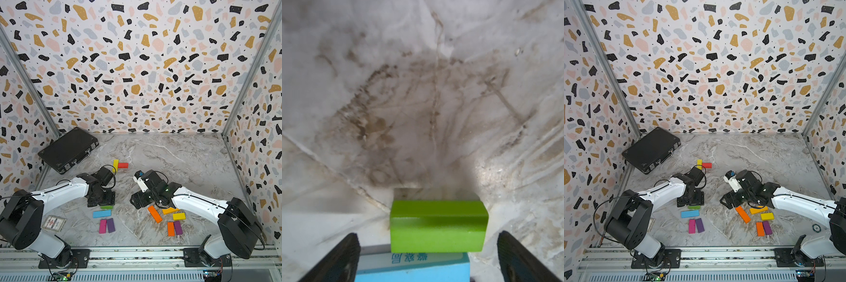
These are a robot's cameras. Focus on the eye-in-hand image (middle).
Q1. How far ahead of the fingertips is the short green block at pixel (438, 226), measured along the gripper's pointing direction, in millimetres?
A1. about 6 mm

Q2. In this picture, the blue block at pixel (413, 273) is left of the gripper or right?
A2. left

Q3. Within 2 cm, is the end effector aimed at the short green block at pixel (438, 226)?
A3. yes

